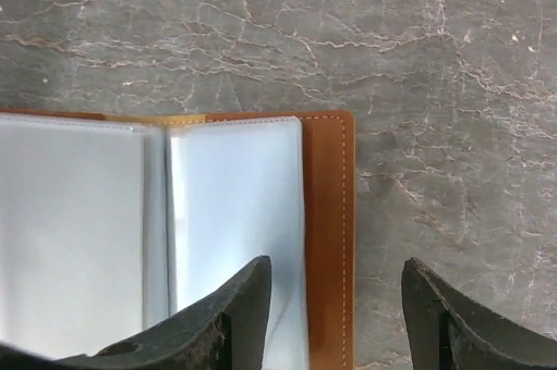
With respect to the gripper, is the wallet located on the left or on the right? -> left
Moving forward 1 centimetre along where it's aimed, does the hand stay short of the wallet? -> Yes.
